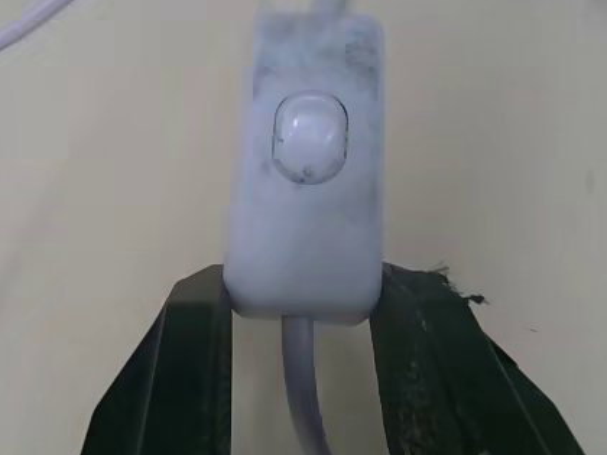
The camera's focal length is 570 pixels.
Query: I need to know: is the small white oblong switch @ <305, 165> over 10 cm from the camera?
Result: No
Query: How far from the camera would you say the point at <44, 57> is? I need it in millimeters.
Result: 187 mm
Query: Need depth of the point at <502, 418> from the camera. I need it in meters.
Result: 0.064 m
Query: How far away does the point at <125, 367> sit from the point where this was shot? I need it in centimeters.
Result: 6.8 cm
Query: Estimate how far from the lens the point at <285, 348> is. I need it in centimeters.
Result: 8.7 cm
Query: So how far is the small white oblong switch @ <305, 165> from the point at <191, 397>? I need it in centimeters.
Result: 3.8 cm
